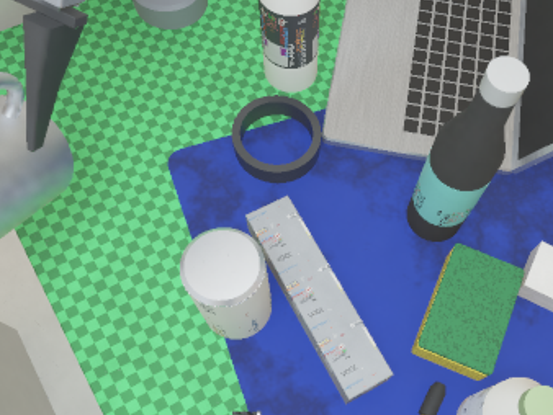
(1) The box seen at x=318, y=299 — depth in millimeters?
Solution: Approx. 524 mm
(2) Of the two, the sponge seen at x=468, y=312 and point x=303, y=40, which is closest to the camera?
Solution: The sponge seen at x=468, y=312
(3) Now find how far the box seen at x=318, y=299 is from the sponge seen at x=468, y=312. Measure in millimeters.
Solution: Approx. 142 mm
